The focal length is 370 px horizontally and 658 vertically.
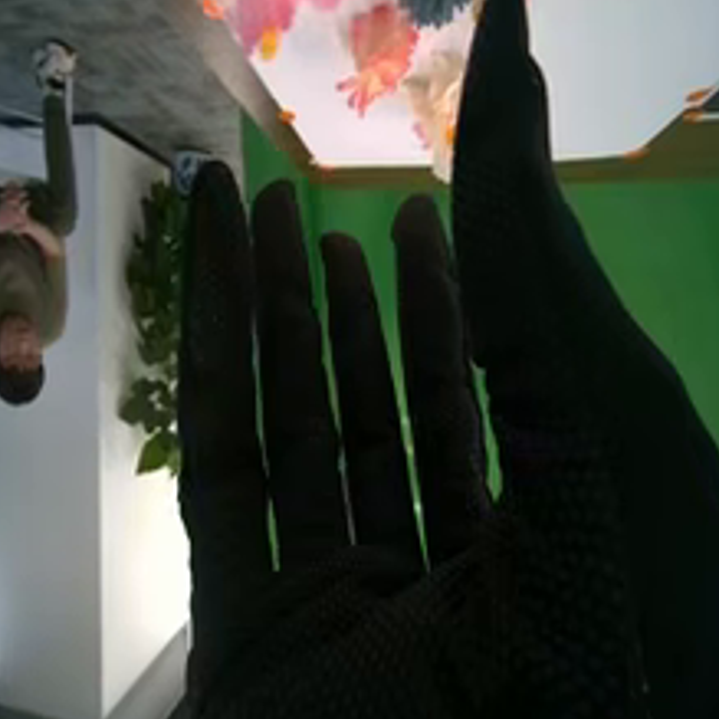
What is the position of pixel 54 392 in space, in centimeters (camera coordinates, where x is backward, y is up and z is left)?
(-261.6, -13.0, 214.7)

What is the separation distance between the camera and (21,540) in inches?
104.46

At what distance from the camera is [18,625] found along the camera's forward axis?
266.0 centimetres

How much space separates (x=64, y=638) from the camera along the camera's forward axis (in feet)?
8.634

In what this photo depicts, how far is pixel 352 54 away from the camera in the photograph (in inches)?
8.70

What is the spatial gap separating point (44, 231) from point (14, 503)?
4.889ft

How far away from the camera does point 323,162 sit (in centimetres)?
39.0

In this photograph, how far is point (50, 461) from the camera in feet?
8.606

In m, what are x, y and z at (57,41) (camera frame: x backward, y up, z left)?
(-1.921, 0.925, 1.557)

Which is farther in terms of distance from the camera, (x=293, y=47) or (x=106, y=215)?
(x=106, y=215)

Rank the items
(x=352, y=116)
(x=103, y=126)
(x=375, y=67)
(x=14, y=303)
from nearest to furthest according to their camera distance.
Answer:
(x=375, y=67), (x=352, y=116), (x=14, y=303), (x=103, y=126)

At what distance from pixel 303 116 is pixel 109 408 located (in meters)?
2.935

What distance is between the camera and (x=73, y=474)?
2.615 metres

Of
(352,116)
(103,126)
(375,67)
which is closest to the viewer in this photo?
(375,67)

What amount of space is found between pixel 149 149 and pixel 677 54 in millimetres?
3325

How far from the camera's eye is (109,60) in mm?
2037

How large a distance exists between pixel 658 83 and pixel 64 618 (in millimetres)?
3497

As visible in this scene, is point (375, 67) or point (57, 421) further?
point (57, 421)

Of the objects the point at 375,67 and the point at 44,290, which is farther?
the point at 44,290

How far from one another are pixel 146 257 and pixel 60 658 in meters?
1.705

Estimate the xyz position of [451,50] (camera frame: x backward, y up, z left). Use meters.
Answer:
(-0.223, 0.105, -0.056)

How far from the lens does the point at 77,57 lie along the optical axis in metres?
2.021

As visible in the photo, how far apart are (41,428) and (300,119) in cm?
321.2
